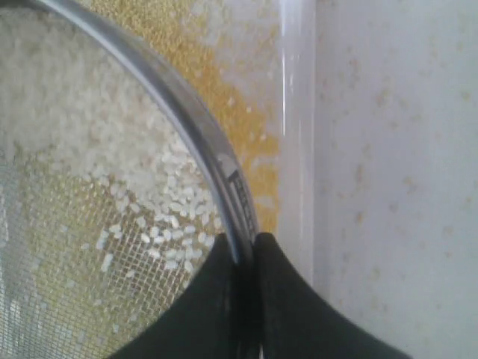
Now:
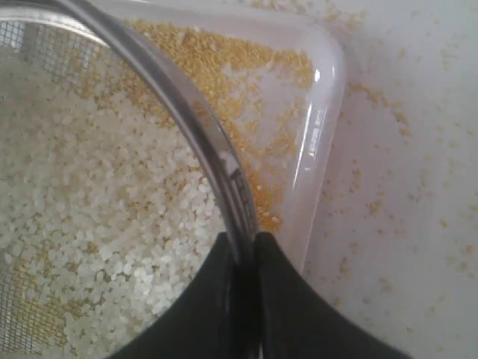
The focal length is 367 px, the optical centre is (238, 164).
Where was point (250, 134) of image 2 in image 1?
[225, 51]
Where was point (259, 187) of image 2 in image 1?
[248, 109]
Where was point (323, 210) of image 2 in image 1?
[326, 117]
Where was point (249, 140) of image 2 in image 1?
[225, 58]
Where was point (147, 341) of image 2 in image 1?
on the gripper
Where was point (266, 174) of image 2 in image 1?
[253, 92]
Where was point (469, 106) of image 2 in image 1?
out of view
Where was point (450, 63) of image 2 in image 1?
out of view
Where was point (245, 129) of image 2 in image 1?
[218, 46]
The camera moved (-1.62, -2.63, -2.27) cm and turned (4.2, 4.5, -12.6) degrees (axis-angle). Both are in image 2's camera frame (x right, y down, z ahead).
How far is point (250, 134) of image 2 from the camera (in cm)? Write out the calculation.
In image 1: (225, 51)
Lens distortion: small
Without the rotation = (225, 51) rotated by (-4.2, -4.5, 12.6) degrees = (218, 76)
Disparity in y = 76 - 134 = -58 px
Pixels from centre = 76 - 164 = -88 px
Depth = (focal length * move down - pixels from centre * move ahead) / disparity = (367 * (-2.63) - (-88) * (-2.27)) / (-58) = (-965.21 - 199.76) / (-58) = -1164.97 / (-58) = 20.1 cm
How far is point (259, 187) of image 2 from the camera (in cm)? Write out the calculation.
In image 1: (248, 109)
Lens distortion: small
Without the rotation = (248, 109) rotated by (-4.2, -4.5, 12.6) degrees = (228, 136)
Disparity in y = 136 - 187 = -51 px
Pixels from centre = 136 - 164 = -28 px
Depth = (focal length * move down - pixels from centre * move ahead) / disparity = (367 * (-2.63) - (-28) * (-2.27)) / (-51) = (-965.21 - 63.56) / (-51) = -1028.77 / (-51) = 20.2 cm
